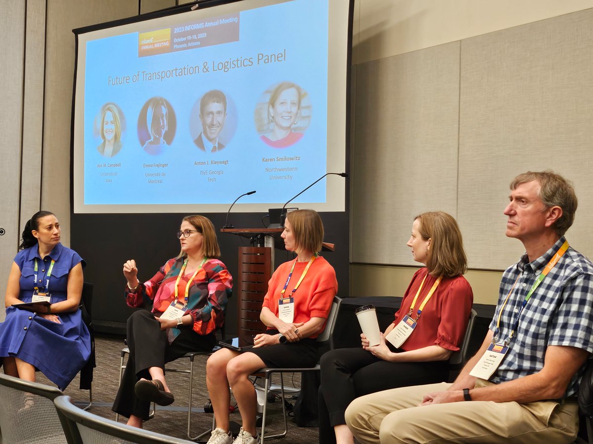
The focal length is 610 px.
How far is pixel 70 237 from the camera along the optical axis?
6906 mm

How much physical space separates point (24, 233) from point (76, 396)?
114 centimetres

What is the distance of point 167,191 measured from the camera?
600 cm

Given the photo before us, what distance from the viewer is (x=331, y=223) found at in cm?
501

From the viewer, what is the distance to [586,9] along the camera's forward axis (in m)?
4.05

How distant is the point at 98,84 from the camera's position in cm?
649

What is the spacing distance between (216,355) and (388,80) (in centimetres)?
311

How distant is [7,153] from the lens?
6508 mm

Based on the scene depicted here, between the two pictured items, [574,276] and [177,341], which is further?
[177,341]

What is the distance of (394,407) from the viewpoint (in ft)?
6.85

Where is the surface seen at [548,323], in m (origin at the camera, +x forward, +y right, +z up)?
(1.82, 0.75, -0.30)

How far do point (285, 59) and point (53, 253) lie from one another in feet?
8.73

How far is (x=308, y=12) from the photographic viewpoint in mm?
5141

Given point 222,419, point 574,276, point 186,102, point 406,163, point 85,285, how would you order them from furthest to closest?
point 186,102 → point 406,163 → point 85,285 → point 222,419 → point 574,276

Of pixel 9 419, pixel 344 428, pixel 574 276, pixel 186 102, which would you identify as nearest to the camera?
pixel 9 419

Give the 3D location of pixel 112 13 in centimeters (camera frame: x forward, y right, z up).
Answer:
(720, -217, 246)

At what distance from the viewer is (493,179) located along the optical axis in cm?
452

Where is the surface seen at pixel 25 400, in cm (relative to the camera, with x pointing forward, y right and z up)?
(118, -52, -35)

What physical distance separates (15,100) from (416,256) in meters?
5.54

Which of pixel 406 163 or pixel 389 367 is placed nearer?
pixel 389 367

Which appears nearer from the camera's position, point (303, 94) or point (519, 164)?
point (519, 164)

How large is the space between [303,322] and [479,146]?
93.7 inches

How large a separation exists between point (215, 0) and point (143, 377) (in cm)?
393
